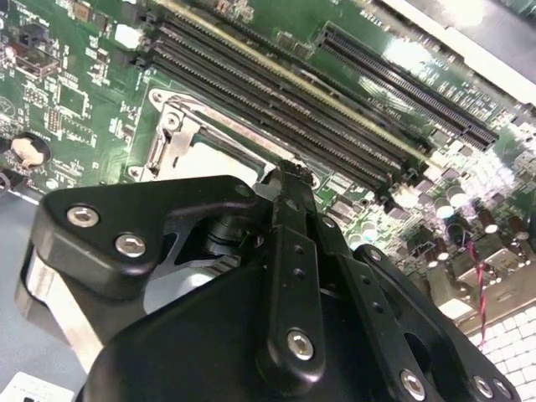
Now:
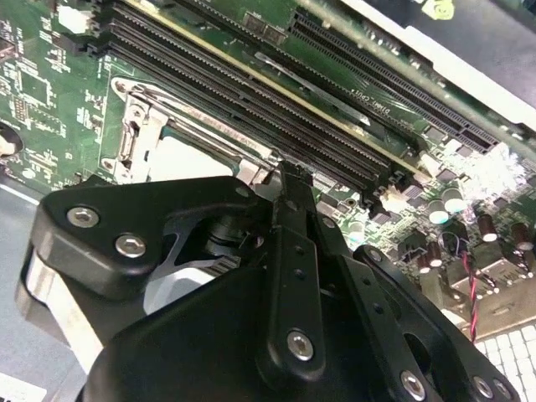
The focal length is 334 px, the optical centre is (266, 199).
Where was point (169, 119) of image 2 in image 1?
[201, 127]
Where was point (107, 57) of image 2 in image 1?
[147, 71]
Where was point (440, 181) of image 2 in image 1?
[444, 179]
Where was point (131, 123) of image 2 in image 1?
[164, 131]
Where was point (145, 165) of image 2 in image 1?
[172, 171]
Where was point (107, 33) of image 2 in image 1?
[152, 50]
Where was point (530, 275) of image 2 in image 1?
[528, 262]
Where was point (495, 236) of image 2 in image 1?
[495, 227]
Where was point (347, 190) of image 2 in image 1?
[362, 191]
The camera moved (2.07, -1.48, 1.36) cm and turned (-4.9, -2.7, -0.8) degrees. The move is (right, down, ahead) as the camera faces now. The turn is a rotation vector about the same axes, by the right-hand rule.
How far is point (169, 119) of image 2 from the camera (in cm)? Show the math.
In image 1: (201, 127)
Lens distortion: small
Corrected for the turn = (201, 127) rotated by (4.9, 2.7, 0.8) degrees = (217, 96)
Parallax in x = 217 - 169 = 48 px
Pixels from centre = 217 - 266 = -49 px
Depth = (focal length * move right - pixels from centre * move ahead) / parallax = (334 * 2.07 - (-49) * 1.36) / 48 = (691.38 - (-66.64)) / 48 = 758.02 / 48 = 15.8 cm
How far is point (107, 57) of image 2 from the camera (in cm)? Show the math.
In image 1: (147, 71)
Lens distortion: small
Corrected for the turn = (147, 71) rotated by (4.9, 2.7, 0.8) degrees = (162, 38)
Parallax in x = 162 - 107 = 55 px
Pixels from centre = 162 - 266 = -104 px
Depth = (focal length * move right - pixels from centre * move ahead) / parallax = (334 * 2.07 - (-104) * 1.36) / 55 = (691.38 - (-141.44)) / 55 = 832.82 / 55 = 15.1 cm
